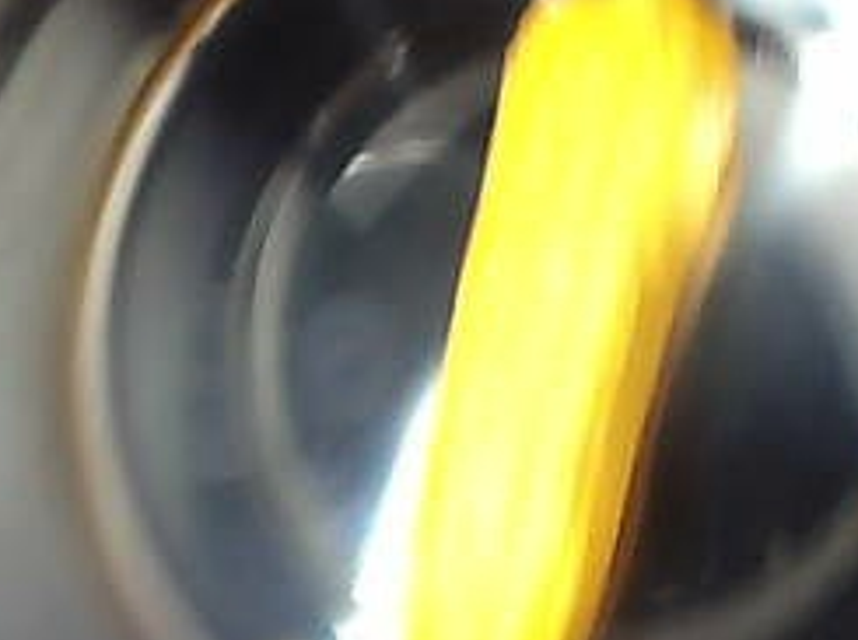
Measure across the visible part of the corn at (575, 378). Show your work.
Actual span ≈ 3.7 cm
Opposite edges: (446, 342), (665, 404)
Span in the image = √((665 - 446)² + (404 - 342)²) = 228 px
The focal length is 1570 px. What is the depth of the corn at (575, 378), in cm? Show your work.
Depth = focal length · actual span / span in the image = 1570 · 3.7 / 228 = 25.5 cm
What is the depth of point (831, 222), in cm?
31.1
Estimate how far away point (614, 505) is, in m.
0.247
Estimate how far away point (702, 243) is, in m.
0.258
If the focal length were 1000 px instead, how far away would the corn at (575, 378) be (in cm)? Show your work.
Depth = focal length · actual span / span in the image = 1000 · 3.7 / 228 = 16.2 cm
